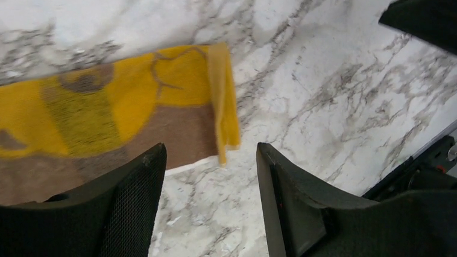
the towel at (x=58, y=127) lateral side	left
